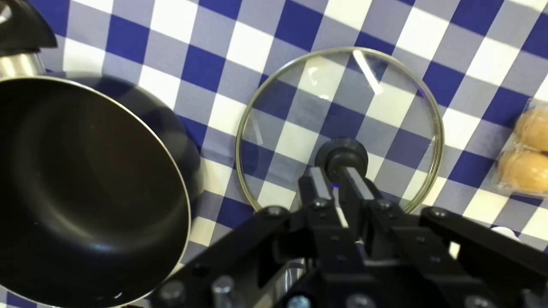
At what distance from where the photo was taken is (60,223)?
412 mm

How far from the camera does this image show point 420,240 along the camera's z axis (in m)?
0.099

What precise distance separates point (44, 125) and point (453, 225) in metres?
0.440

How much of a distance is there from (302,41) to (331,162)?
0.457ft

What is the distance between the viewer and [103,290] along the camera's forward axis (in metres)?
0.358

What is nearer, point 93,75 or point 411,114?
point 93,75

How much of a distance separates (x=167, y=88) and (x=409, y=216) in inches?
12.72

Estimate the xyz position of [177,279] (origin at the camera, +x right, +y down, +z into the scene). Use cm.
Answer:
(-2.6, 3.4, 8.5)

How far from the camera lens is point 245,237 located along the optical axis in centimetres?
10.4

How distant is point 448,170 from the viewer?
1.295 feet

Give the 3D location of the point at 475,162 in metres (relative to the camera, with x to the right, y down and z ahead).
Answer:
(0.250, 0.009, 0.391)

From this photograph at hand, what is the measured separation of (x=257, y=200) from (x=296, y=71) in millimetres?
171

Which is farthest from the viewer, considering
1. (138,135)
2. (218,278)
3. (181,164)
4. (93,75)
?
(138,135)

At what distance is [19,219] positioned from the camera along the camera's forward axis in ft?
1.254

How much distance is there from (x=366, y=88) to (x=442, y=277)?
0.309 meters

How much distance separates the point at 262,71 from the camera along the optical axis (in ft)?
1.189

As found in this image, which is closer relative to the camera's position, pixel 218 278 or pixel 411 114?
pixel 218 278

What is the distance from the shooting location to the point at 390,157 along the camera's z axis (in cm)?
39.0

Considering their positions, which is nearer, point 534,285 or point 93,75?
point 534,285

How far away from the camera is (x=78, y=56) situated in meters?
0.365

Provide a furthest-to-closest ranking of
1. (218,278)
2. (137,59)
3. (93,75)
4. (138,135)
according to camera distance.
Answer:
(138,135) → (137,59) → (93,75) → (218,278)

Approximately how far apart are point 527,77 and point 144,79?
441 millimetres

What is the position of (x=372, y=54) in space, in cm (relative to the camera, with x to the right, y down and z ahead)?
(11.0, -11.3, 35.1)
